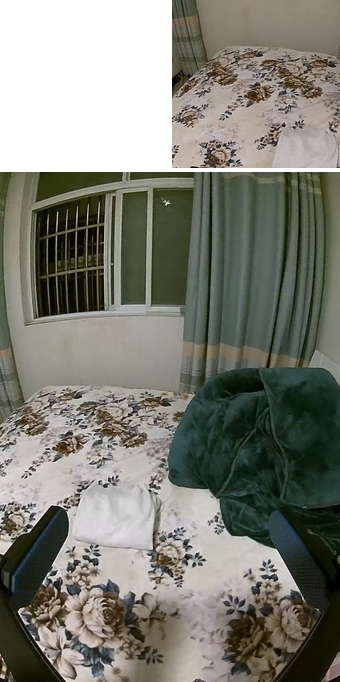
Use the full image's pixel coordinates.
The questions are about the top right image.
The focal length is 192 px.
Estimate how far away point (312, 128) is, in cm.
90.2
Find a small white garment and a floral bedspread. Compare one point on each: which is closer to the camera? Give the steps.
Small white garment: pixel (307, 154), depth: about 79.8 cm
Floral bedspread: pixel (249, 99), depth: about 105.5 cm
Compare the depths: 79.8 < 105.5
Closer: small white garment
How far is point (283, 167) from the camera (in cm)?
74.8
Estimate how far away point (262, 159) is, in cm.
77.7
